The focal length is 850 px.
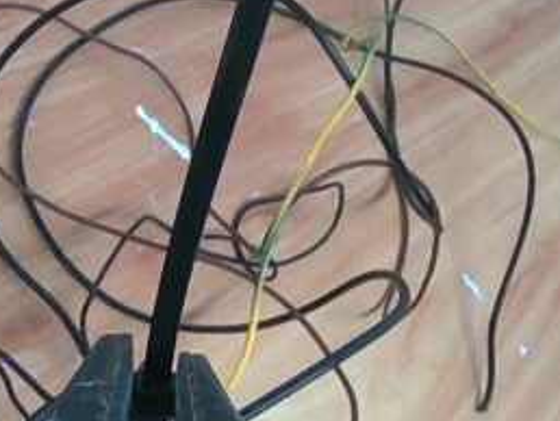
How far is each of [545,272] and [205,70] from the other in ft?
0.572

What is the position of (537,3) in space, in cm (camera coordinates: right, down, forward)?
(13.3, -10.8, 47.5)

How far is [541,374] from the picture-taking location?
357 mm

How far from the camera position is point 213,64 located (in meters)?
0.327

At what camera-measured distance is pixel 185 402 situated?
0.383ft

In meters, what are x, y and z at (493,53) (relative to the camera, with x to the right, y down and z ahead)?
(0.101, -0.075, 0.433)

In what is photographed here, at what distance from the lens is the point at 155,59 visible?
311 mm

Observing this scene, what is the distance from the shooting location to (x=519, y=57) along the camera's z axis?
44.4cm

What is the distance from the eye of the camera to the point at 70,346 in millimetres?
246

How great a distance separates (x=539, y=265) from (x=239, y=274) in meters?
0.156

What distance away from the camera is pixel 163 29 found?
0.320 meters

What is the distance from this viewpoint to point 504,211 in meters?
0.387

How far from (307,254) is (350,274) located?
0.065 ft

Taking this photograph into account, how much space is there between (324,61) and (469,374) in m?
0.138

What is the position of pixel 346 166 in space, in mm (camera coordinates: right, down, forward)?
(25, -17, 343)

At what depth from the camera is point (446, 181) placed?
1.226 feet
